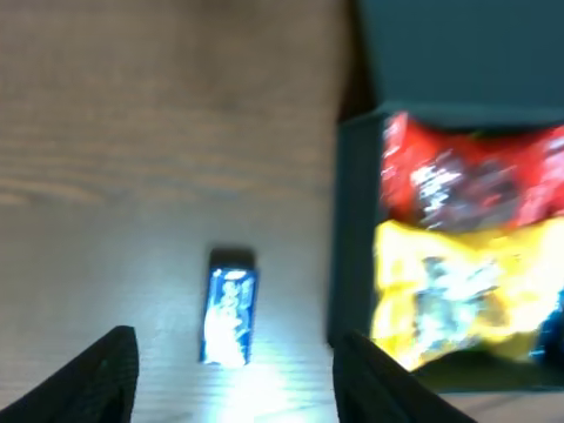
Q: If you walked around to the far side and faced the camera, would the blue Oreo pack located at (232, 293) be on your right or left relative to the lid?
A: right
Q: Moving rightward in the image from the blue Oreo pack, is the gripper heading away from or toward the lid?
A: toward
